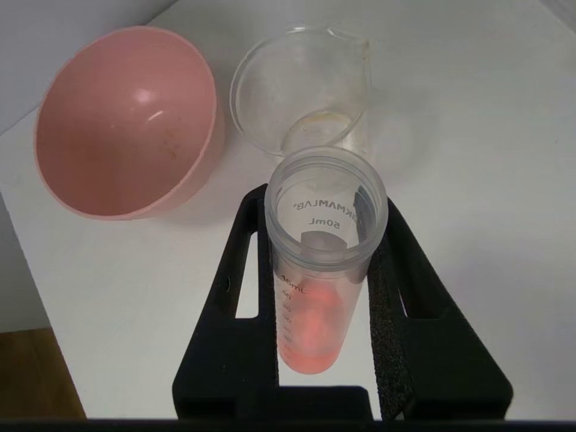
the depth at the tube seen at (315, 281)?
10.7 centimetres

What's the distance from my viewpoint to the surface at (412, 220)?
29.6 centimetres

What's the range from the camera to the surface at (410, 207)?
29.7 centimetres

